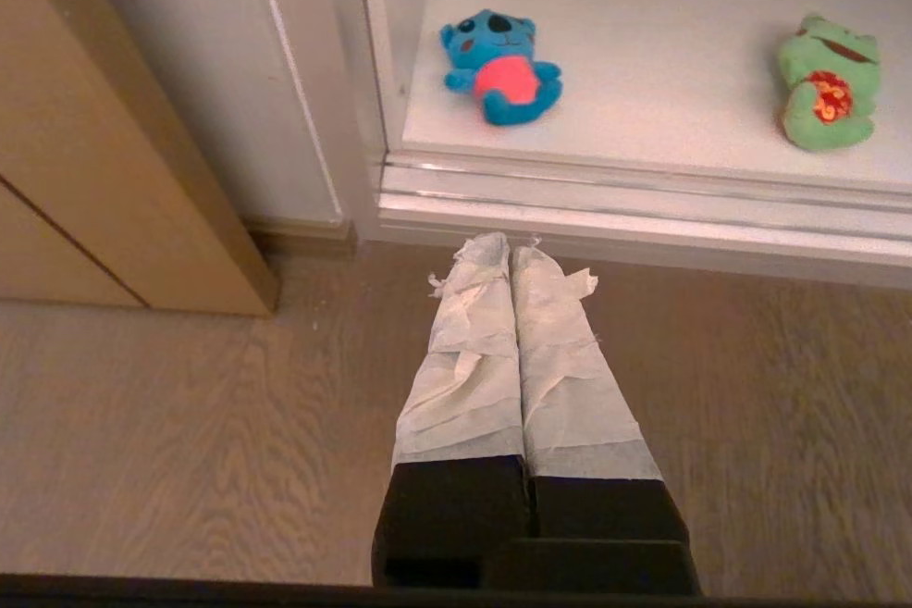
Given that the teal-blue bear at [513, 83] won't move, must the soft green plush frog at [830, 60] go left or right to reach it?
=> left
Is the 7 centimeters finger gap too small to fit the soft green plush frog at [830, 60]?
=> yes
